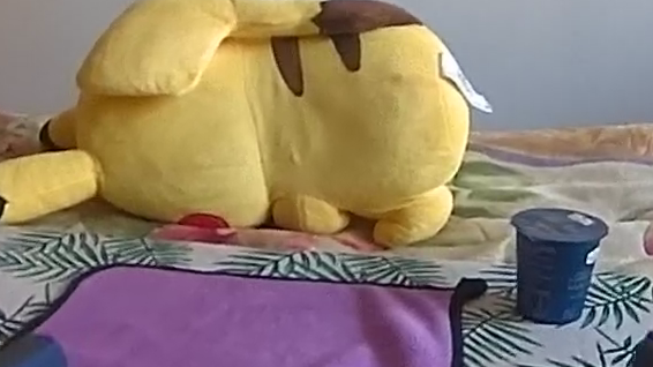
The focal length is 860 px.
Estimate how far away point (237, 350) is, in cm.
50.0
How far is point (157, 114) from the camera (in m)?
0.74
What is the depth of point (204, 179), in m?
0.75
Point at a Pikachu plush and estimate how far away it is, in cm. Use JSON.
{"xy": [301, 114], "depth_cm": 76.1}
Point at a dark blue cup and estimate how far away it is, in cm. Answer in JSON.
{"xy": [557, 245], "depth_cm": 54.1}
